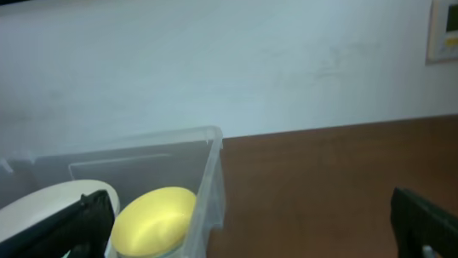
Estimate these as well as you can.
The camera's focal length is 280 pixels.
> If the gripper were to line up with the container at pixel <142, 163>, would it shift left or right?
Going by the photo, left.
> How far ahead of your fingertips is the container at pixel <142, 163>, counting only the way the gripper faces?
Close to 31.8 cm.
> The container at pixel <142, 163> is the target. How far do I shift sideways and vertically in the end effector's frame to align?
It's 18.0 cm left and 22.2 cm down.
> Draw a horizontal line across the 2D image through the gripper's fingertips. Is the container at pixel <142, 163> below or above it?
In the 2D image, the container at pixel <142, 163> is above the gripper's fingertips.
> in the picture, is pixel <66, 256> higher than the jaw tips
No.
